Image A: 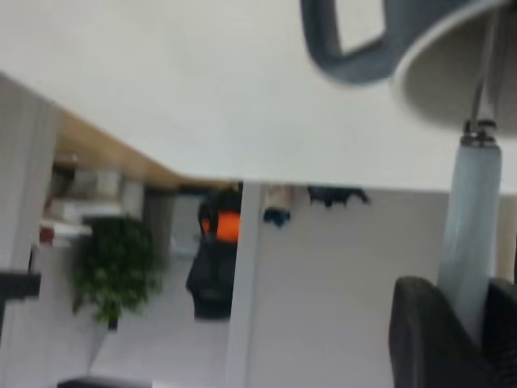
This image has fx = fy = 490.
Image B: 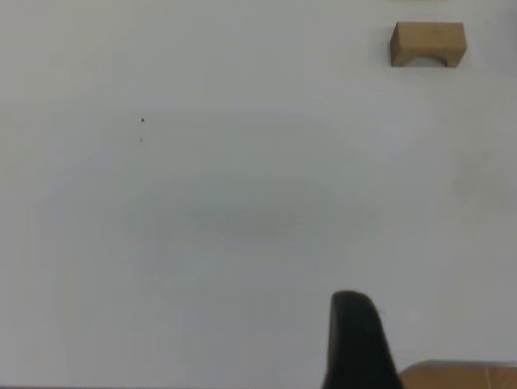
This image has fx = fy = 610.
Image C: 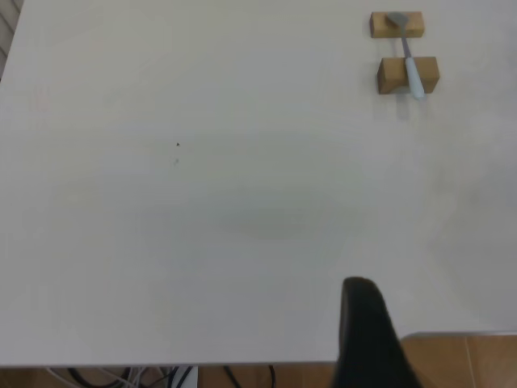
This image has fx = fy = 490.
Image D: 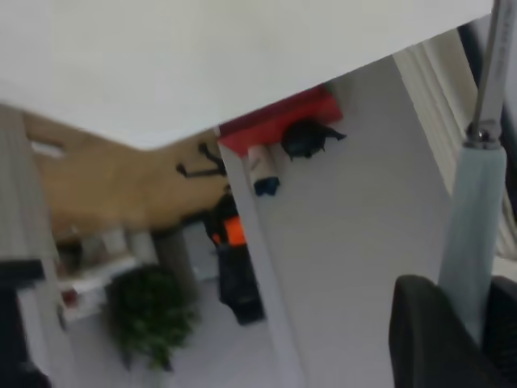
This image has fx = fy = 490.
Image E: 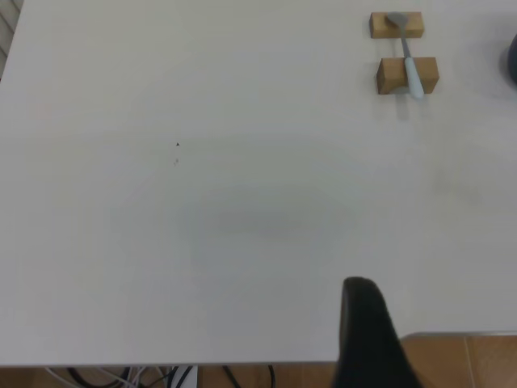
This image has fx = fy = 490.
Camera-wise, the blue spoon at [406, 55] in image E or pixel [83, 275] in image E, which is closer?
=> pixel [83, 275] in image E
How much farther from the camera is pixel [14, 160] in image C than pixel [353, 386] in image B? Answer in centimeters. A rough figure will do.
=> 45 cm
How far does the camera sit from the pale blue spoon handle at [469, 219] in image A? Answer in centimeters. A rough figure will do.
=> 11 cm
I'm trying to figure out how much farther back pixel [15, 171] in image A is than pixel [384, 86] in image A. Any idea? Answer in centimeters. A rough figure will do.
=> 160 cm
